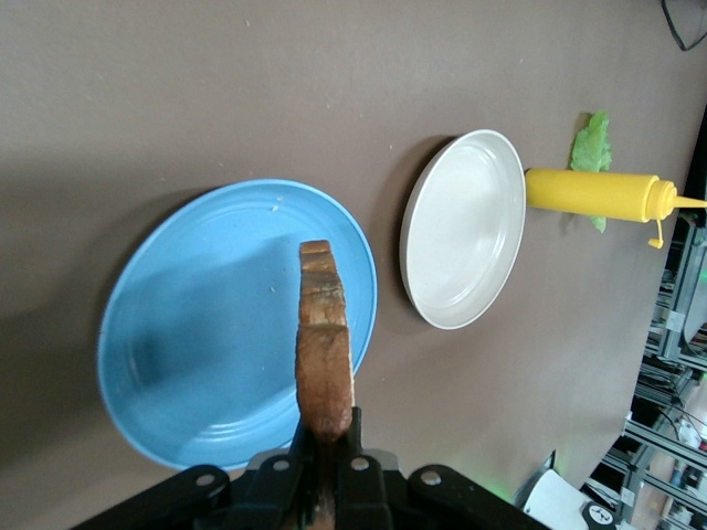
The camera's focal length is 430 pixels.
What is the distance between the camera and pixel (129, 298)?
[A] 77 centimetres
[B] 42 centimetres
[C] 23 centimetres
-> C
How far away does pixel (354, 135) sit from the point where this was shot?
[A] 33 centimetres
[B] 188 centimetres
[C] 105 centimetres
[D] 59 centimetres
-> A
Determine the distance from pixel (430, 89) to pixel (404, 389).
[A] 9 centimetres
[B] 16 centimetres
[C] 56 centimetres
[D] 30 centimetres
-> D
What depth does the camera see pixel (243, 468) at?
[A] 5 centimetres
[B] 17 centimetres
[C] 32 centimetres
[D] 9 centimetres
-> C
